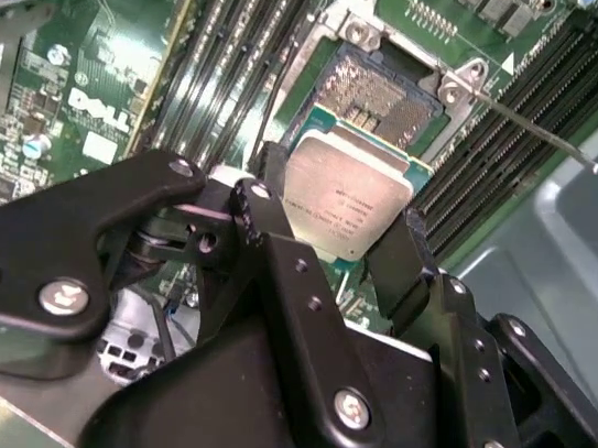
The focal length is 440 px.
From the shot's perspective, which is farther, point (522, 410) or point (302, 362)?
point (522, 410)

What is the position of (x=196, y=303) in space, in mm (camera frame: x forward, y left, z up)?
(254, 59, -46)

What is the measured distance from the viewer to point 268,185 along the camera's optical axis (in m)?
0.12

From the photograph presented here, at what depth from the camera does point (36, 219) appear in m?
0.07

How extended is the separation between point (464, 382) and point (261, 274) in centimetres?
4.4

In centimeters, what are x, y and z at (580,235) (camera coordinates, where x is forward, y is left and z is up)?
(17.8, -11.8, -0.5)

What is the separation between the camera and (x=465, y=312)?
0.11m

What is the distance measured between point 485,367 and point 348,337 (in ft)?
0.11

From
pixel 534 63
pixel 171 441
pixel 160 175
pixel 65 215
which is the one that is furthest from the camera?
pixel 534 63

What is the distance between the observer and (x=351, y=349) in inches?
2.90

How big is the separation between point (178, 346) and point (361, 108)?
20.0cm

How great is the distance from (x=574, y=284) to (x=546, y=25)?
0.332ft

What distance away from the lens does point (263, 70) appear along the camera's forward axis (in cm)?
17.6

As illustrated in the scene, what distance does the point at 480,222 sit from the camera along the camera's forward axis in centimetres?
21.4

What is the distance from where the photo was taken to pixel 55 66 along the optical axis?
17.9 cm

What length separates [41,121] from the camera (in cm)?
19.0

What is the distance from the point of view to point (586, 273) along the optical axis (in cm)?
16.6

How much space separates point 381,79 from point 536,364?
120mm

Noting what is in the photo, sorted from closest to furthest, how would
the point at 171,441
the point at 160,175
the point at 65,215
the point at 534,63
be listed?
1. the point at 171,441
2. the point at 65,215
3. the point at 160,175
4. the point at 534,63

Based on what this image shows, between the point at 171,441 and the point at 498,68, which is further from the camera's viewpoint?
the point at 498,68

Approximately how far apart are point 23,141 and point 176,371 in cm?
18.3

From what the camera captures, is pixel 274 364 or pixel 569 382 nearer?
pixel 274 364

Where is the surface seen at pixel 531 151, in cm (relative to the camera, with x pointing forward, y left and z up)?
(19.3, -10.4, 3.3)
